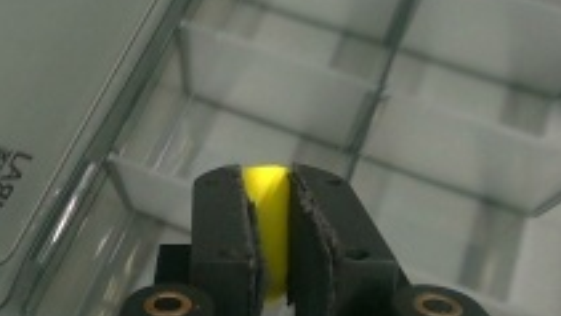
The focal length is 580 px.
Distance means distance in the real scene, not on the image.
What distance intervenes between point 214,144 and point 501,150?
92 mm

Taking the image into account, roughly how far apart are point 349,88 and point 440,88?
0.061 metres

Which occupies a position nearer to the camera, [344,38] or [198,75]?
[198,75]

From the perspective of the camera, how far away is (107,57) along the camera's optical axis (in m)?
0.213

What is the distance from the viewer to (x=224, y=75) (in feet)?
0.627

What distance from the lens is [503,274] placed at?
19.4 cm

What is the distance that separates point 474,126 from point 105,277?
4.77 inches

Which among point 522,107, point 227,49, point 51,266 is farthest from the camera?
point 522,107

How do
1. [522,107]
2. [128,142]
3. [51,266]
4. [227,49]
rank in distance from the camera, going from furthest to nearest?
[522,107], [128,142], [227,49], [51,266]

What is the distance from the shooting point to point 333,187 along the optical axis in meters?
0.099

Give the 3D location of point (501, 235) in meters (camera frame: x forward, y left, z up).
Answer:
(0.199, -0.072, -0.026)

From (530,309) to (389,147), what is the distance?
68mm

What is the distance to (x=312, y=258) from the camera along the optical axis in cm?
8.7

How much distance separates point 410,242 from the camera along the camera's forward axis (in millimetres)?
195

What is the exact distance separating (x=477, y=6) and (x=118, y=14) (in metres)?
0.129

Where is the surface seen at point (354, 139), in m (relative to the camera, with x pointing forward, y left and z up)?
(0.195, -0.024, 0.006)

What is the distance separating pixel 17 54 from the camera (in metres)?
0.212

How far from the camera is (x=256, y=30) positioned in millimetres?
226

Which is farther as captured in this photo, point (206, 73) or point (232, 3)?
point (232, 3)

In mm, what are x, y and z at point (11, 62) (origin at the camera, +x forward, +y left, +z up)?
(210, 102, 36)

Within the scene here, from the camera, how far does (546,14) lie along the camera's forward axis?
0.191m

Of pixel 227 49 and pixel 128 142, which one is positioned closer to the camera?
pixel 227 49

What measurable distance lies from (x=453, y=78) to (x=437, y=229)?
6.0 cm
